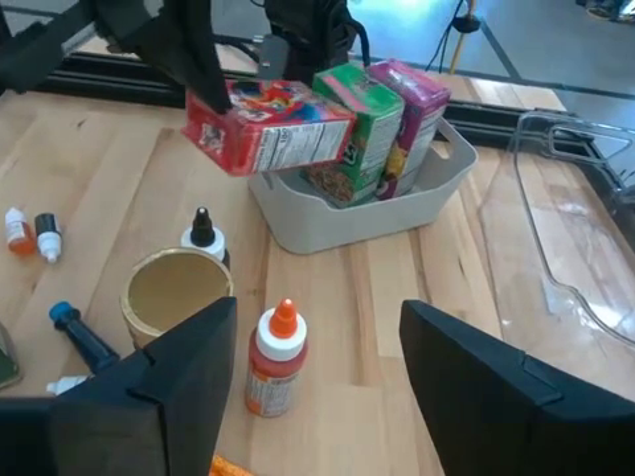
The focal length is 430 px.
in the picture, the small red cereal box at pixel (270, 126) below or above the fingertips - Above.
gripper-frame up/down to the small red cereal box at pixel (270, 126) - Up by 2.6 cm.
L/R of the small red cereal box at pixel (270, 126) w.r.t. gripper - Left.
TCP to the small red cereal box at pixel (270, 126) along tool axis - 20.1 cm.
